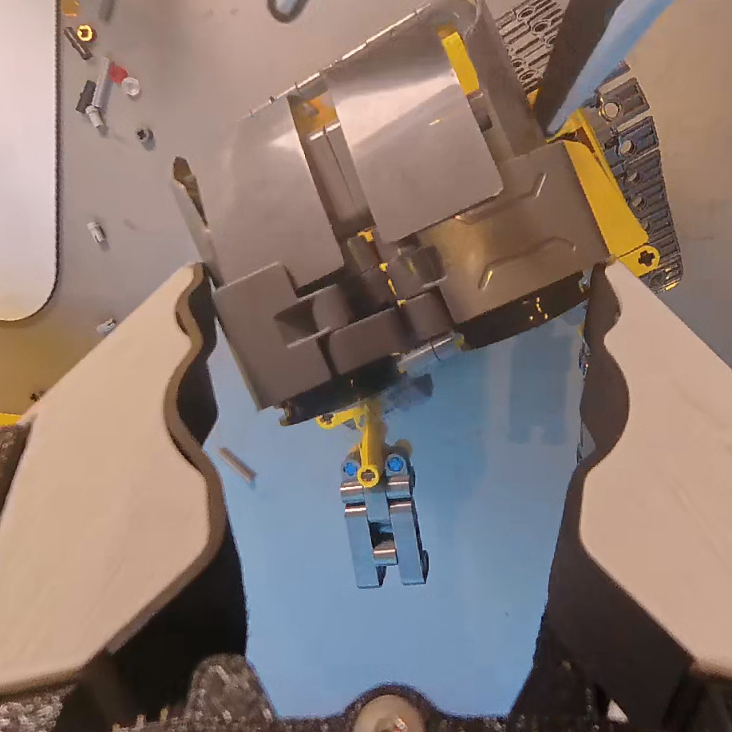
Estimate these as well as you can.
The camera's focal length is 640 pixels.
hey which is further back, the surface at (36,219) or the surface at (658,195)
1) the surface at (36,219) 2) the surface at (658,195)
1
From the camera, how far is the surface at (298,36)?
1) 12 inches 2) 18 inches 3) 45 inches 4) 29 inches
1
How far back from the lens is the surface at (66,27)?
1) 6 inches 2) 48 inches 3) 24 inches 4) 12 inches
4
